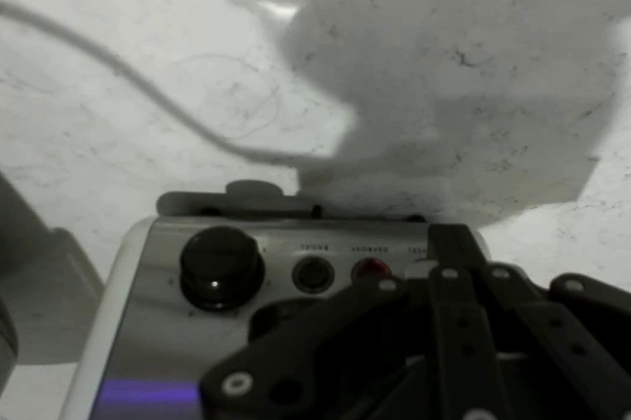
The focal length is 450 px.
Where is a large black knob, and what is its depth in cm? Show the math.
Pixel: (220, 261)
Opposite edges: (222, 226), (222, 309)
Apparent size = 309 − 226 = 83 px
Physical size ≈ 3.0 cm
Depth = focal length × physical size / apparent size = 450 × 3.0 / 83 = 16.3 cm
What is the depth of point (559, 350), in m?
0.089
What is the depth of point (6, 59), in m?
0.143
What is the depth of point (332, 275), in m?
0.175
